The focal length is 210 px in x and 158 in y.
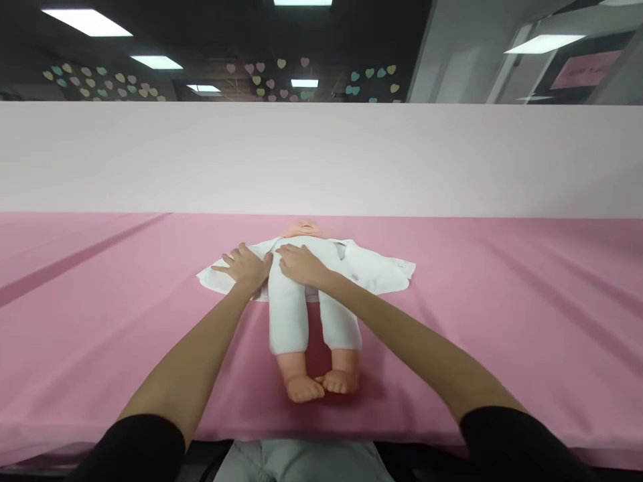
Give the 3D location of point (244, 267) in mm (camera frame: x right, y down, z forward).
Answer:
(-150, 69, 393)

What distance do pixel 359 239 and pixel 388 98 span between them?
2.000m

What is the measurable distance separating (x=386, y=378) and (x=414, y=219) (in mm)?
603

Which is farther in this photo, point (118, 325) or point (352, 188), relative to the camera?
point (352, 188)

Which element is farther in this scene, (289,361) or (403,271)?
(403,271)

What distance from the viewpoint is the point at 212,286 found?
410mm

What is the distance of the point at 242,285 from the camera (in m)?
0.350

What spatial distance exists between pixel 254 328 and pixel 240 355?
5.3 cm

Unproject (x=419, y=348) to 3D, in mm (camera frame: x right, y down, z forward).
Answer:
(111, 161, 247)

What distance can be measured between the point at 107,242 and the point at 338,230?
0.729 metres

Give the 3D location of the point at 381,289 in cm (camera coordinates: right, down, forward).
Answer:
(12.9, 13.9, 46.3)

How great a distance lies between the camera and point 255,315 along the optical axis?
14.25 inches

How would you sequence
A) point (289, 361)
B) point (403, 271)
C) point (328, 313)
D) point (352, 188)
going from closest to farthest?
point (289, 361), point (328, 313), point (403, 271), point (352, 188)

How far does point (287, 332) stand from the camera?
0.943 ft

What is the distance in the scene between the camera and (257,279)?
37.1 cm

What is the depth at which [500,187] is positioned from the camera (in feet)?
2.229

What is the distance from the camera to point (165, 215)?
0.779 metres

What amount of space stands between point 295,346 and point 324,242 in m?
0.313

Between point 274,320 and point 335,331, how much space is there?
9.2cm

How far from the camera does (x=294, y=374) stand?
0.795ft

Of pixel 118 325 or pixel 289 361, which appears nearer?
pixel 289 361

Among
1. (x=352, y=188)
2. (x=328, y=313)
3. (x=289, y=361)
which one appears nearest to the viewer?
(x=289, y=361)

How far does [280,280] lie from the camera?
0.376 meters
